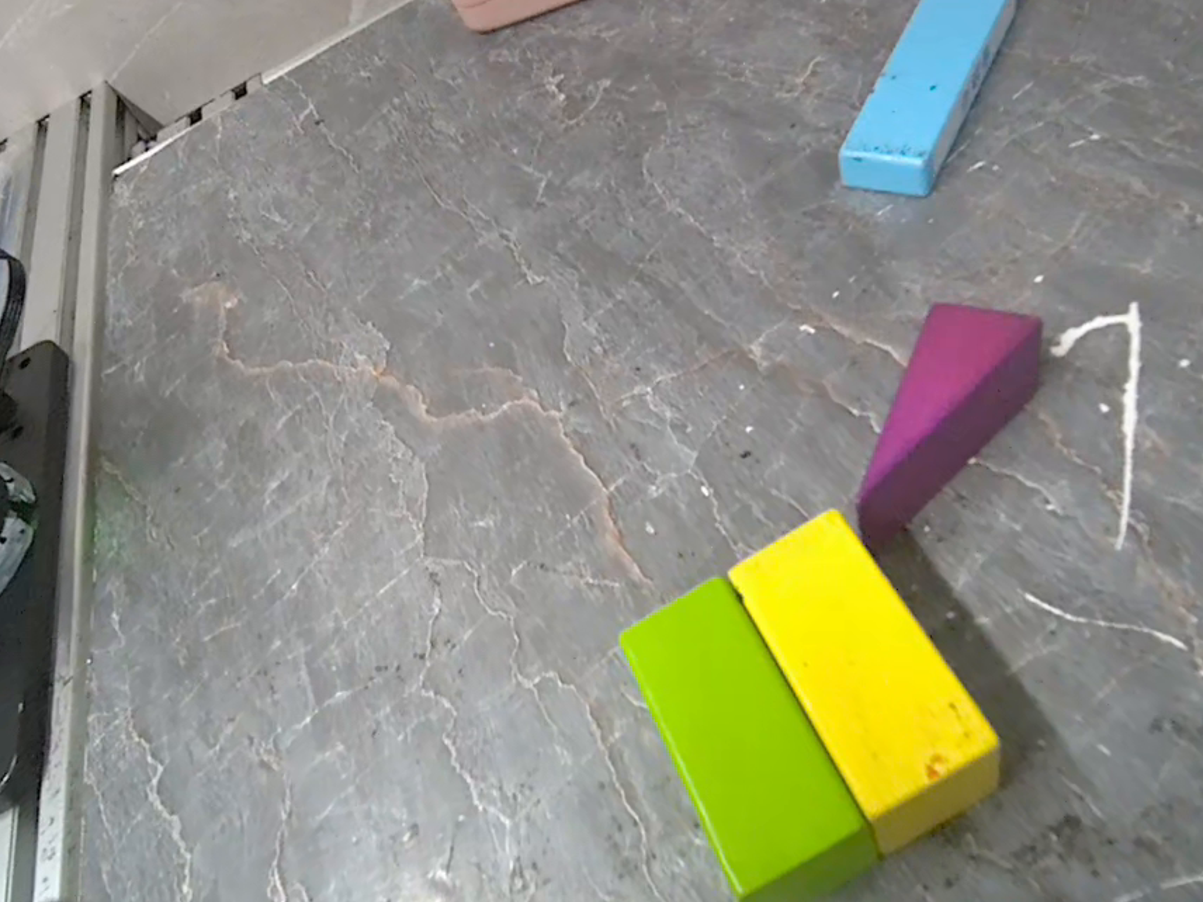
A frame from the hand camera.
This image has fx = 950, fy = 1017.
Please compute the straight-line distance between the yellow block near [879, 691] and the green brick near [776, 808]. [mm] approx. 31 millimetres
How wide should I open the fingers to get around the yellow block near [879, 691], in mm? approx. 29 millimetres
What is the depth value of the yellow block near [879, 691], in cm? approx. 19.4 centimetres
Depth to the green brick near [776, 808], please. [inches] approx. 7.4 inches
